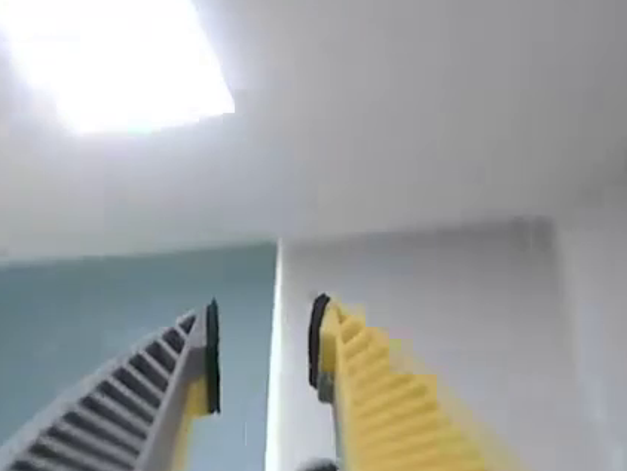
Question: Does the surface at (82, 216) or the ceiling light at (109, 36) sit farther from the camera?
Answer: the surface at (82, 216)

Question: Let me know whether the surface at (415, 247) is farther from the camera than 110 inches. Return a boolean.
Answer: false

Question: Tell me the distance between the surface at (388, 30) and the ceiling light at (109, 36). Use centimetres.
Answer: 49.1 centimetres

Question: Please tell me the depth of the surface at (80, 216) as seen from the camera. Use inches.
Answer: 61.4 inches

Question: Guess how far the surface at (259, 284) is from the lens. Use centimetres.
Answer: 153.7 centimetres

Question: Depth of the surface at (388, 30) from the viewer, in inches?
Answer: 43.7 inches

